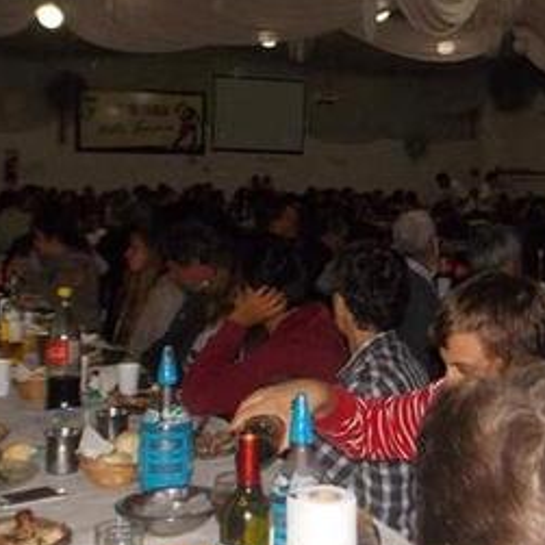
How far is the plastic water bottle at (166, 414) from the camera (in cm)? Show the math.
Edge pixels: (166, 344), (166, 490)
Actual span ≈ 39.1 cm
Apparent span = 490 − 344 = 146 px
Focal length ≈ 940 px
Distance = focal length × actual span / apparent span = 940 × 39.1 / 146 = 251.7 cm
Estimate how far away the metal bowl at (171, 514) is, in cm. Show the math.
Edge pixels: (118, 516), (215, 507)
Actual span ≈ 24.4 cm
Apparent span = √((215 − 118)² + (516 − 507)²) = 97 px
Distance = focal length × actual span / apparent span = 940 × 24.4 / 97 = 236.5 cm
